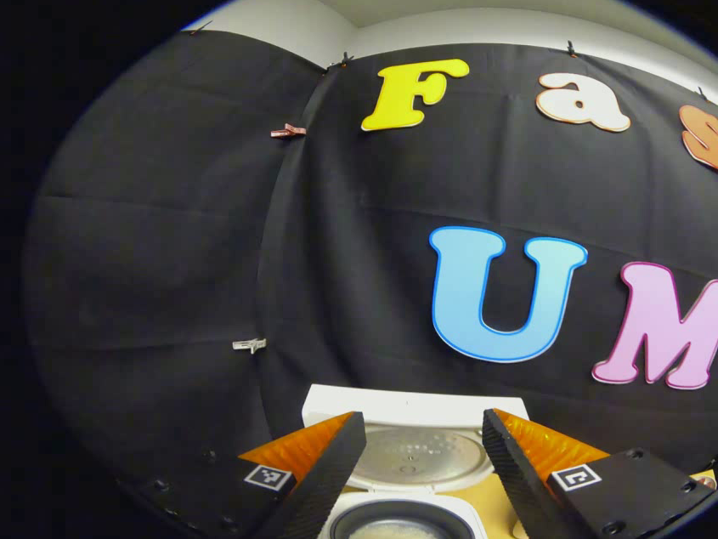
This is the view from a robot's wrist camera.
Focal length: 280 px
Which is farther away in this picture, the spot at pixel x=638, y=226 or the spot at pixel x=394, y=375? -> the spot at pixel x=394, y=375
From this vantage point, how far off is the spot at pixel x=480, y=186? (in cm) -> 51.6cm
Can you tell if the spot at pixel x=303, y=446 is closer to the camera than the spot at pixel x=481, y=295? Answer yes or no. -> yes
What depth would a depth sensor at the camera report for the spot at pixel x=483, y=144? (in cm) -> 50.9cm
How far off is the spot at pixel x=475, y=163 from whoever took this picture? (in cm) -> 52.1cm
The spot at pixel x=638, y=226 is how far from the spot at pixel x=481, y=295? (in cm) -> 39.0cm
